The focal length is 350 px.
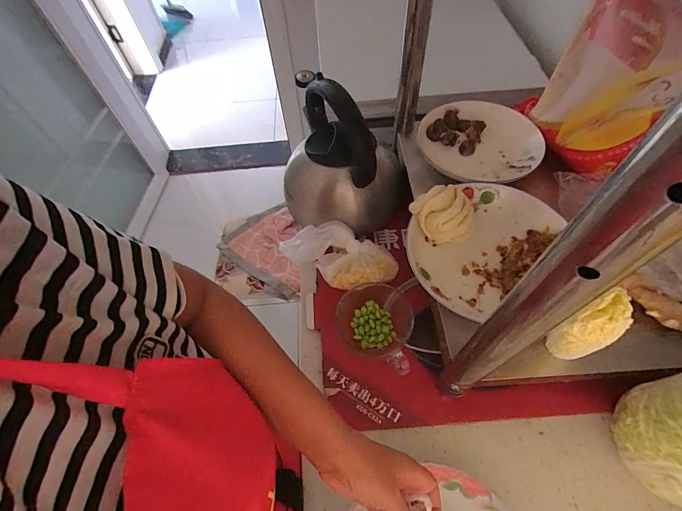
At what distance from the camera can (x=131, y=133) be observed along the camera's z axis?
155.1 centimetres

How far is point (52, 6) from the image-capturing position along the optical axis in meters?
1.218

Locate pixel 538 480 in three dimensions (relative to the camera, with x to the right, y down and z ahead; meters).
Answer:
(0.248, 0.283, 0.435)

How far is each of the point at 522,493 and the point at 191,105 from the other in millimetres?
2030

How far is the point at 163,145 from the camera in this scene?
1.605 m

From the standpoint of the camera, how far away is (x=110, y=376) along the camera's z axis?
198 millimetres

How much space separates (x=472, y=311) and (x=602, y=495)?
275 millimetres

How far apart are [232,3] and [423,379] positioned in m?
2.065

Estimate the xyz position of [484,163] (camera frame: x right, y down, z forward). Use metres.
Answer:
(0.233, -0.150, 0.562)

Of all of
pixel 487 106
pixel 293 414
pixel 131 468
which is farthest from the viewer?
pixel 487 106

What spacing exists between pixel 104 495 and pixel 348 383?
1.118ft

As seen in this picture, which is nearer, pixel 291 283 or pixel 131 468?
pixel 131 468

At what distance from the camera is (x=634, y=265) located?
16.7cm

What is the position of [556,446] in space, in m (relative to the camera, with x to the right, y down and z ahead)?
(0.281, 0.249, 0.450)

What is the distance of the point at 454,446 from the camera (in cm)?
45.3

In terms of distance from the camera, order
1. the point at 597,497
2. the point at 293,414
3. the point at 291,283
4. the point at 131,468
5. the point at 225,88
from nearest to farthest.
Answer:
the point at 131,468
the point at 293,414
the point at 597,497
the point at 291,283
the point at 225,88

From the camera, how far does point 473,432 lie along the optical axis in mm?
458

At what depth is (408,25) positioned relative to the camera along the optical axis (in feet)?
1.566

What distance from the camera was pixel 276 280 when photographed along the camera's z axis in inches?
34.56

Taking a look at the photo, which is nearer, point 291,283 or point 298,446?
point 298,446

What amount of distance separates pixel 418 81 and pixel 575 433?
1.813 ft

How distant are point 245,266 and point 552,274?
803 mm

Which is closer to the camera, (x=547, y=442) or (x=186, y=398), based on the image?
(x=186, y=398)
